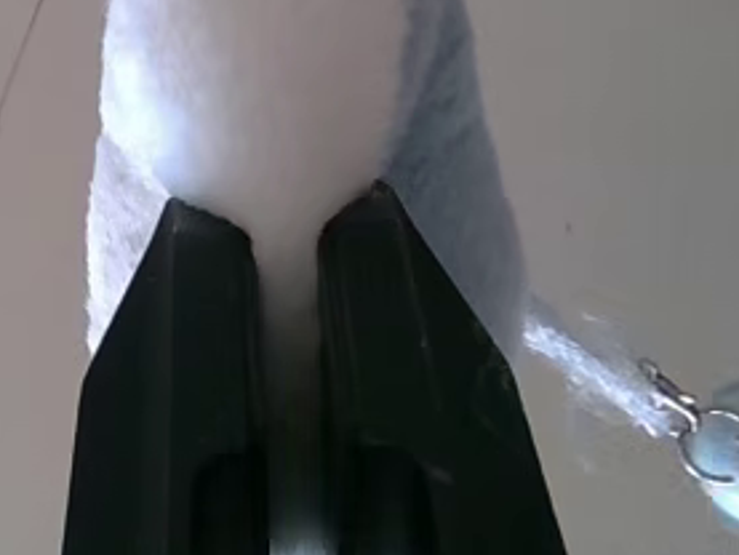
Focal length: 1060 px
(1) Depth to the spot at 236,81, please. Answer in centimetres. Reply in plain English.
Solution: The distance between the lens and the spot at 236,81 is 10.6 centimetres.
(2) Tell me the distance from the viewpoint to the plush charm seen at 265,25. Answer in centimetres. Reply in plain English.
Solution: Seen from the camera, the plush charm seen at 265,25 lies at a depth of 10.7 centimetres.
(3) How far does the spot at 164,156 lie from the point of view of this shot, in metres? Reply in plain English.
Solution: The spot at 164,156 lies at roughly 0.109 metres from the camera.
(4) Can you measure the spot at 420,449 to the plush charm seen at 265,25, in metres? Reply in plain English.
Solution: Measured point to point, the spot at 420,449 and the plush charm seen at 265,25 are 0.050 metres apart.
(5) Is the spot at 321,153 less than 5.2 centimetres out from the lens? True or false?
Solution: false
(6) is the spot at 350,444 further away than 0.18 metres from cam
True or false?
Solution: false
